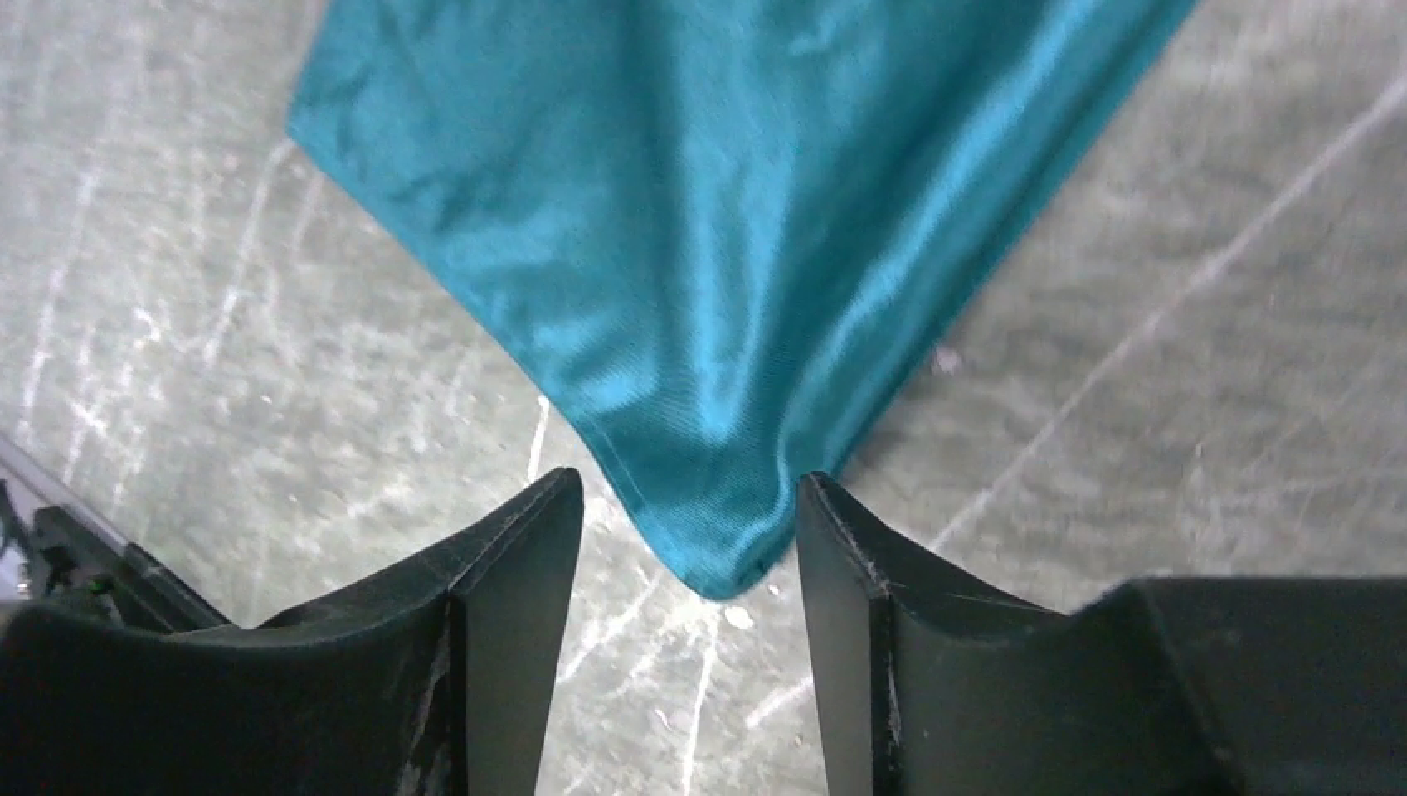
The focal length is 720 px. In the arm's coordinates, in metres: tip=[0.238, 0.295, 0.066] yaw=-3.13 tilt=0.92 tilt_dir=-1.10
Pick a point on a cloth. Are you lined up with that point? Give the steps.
Cloth: at (715, 189)
Where the gripper would land if lowered straight down: (778, 456)
Gap right in the image ~ -0.021 m
Gap up in the image ~ 0.070 m
Image right, in the arm's axes = (cos(yaw), sin(yaw)) = (cos(-3.13), sin(-3.13)) = (-1.000, -0.012)
Image up, in the arm's axes = (-sin(yaw), cos(yaw)) = (0.012, -1.000)
Move = gap right * image right + gap up * image up = -0.021 * (-1.000, -0.012) + 0.070 * (0.012, -1.000) = (0.022, -0.070) m
Target = tip + move = (0.238, 0.295) + (0.022, -0.070) = (0.260, 0.225) m
Distance to move = sqrt(0.022**2 + (-0.070)**2) = 0.073 m
Lined up (within 0.02 m)? 0.073 >= 0.02, so no
